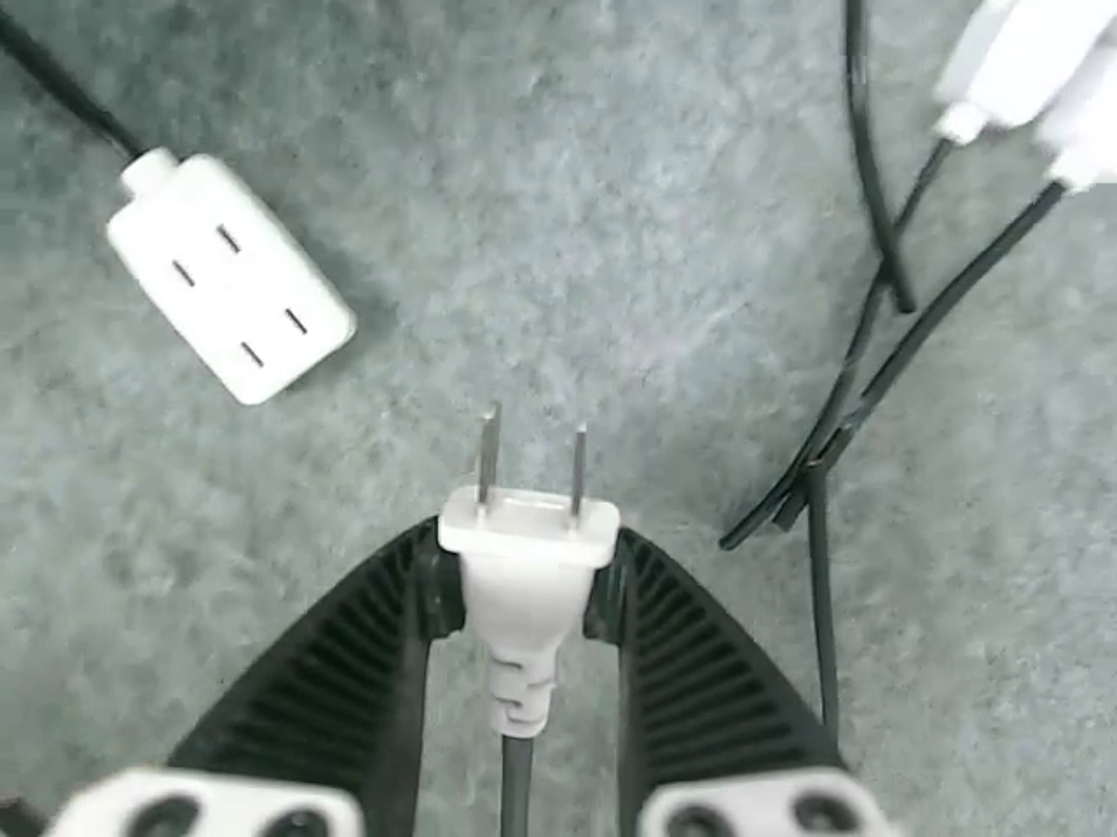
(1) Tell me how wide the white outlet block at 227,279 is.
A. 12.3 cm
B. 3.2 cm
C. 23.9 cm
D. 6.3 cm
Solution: B.
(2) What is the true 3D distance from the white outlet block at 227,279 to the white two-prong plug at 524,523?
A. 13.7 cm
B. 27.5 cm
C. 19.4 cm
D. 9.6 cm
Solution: D.
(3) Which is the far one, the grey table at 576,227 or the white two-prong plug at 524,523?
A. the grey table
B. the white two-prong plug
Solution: A.
